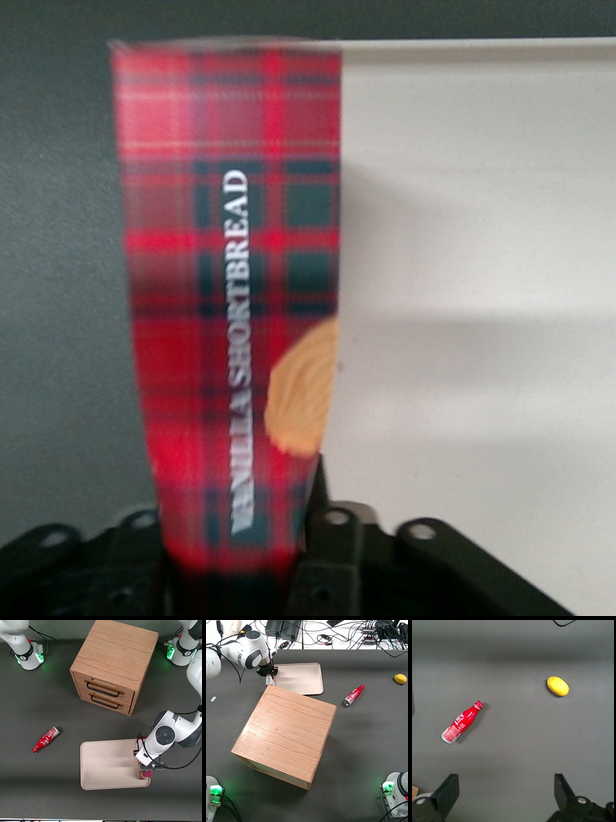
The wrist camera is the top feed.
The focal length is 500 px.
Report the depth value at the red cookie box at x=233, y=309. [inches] 3.7
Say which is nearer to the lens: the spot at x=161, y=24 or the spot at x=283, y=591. spot at x=283, y=591
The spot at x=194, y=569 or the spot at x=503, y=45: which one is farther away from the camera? spot at x=503, y=45
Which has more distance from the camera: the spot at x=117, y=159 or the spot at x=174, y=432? spot at x=117, y=159
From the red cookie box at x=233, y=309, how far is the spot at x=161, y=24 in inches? 6.4
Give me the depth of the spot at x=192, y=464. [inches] 3.8
